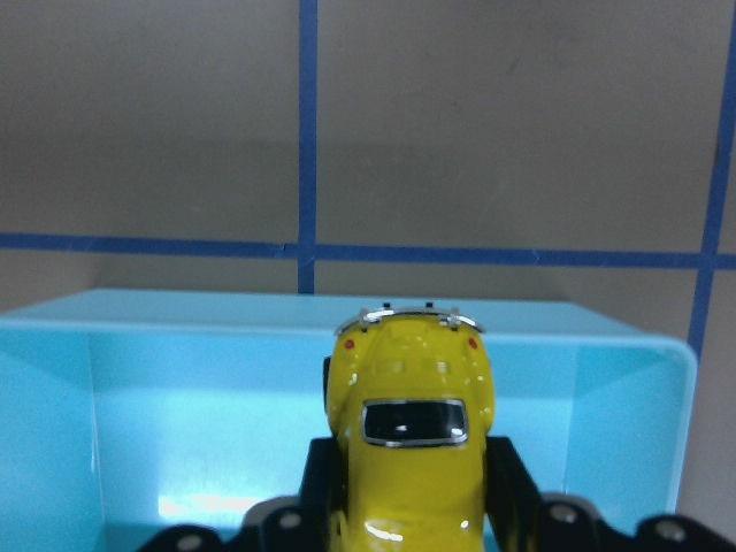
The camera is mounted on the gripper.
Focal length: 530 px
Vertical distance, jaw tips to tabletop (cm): 16.8
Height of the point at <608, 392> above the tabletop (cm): 3.9
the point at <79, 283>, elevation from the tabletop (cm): 0.0
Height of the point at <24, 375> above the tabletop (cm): 5.8
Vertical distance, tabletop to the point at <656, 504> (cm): 8.9
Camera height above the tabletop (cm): 31.4
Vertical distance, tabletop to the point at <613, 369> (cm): 4.2
